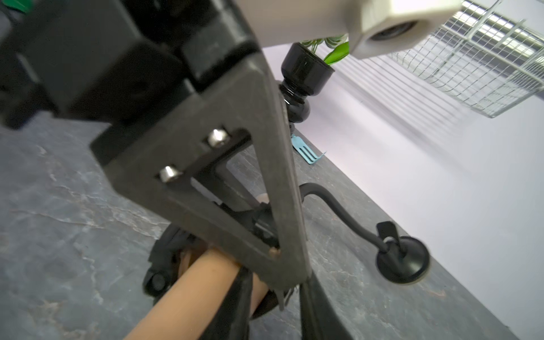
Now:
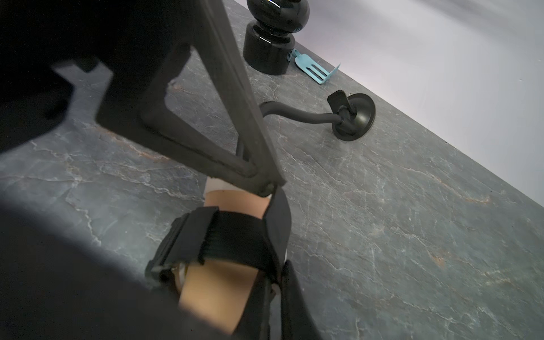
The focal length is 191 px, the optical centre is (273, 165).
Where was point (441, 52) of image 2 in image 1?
[402, 161]
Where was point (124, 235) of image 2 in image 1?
[127, 293]
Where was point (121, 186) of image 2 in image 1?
[132, 237]
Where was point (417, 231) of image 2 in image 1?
[392, 320]
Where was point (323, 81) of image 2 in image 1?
[312, 162]
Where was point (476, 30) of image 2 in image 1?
[425, 152]
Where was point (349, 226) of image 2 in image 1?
[336, 308]
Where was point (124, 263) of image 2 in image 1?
[122, 328]
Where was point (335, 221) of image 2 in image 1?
hidden
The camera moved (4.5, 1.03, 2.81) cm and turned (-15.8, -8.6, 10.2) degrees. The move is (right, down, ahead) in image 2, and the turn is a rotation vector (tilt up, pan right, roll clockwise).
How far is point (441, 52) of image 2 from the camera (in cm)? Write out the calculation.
Match in image 1: (402, 161)
Lens distortion: small, but non-square pixels can throw off triangulation
Depth by eye ≈ 37.3 cm
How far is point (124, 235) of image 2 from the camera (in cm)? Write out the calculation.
Match in image 1: (127, 293)
Lens distortion: small, but non-square pixels can throw off triangulation
Depth by eye ≈ 14.8 cm
